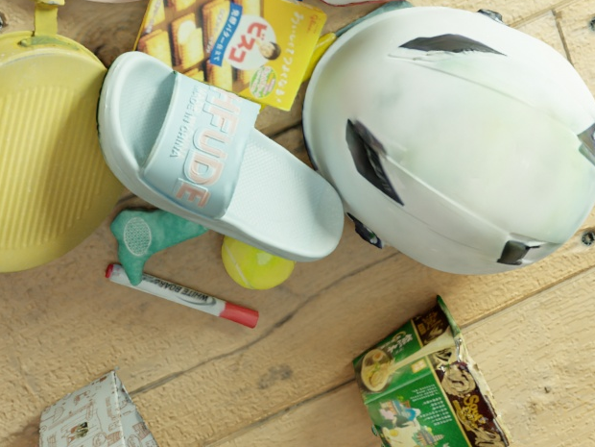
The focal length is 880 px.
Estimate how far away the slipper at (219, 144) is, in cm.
69.4
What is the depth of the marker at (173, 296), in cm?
79.0
